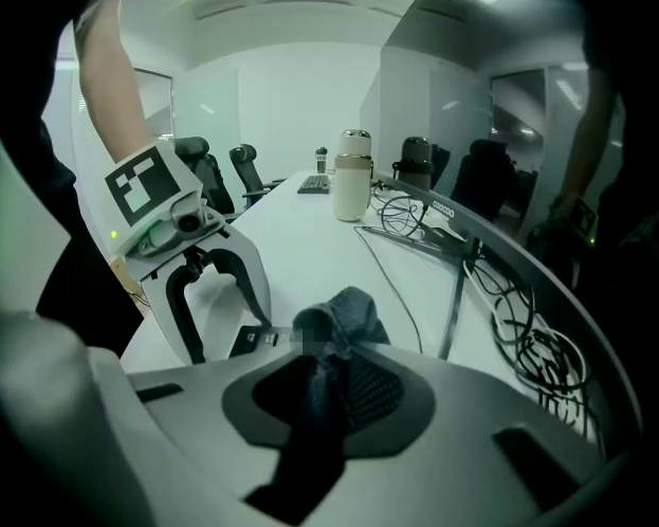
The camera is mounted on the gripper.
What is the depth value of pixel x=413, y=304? approximately 0.186 m
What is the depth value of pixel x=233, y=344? approximately 0.140 m
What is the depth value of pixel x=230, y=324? approximately 0.159 m
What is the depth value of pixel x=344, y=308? approximately 0.115 m
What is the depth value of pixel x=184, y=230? approximately 0.109 m
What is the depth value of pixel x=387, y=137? approximately 0.322 m
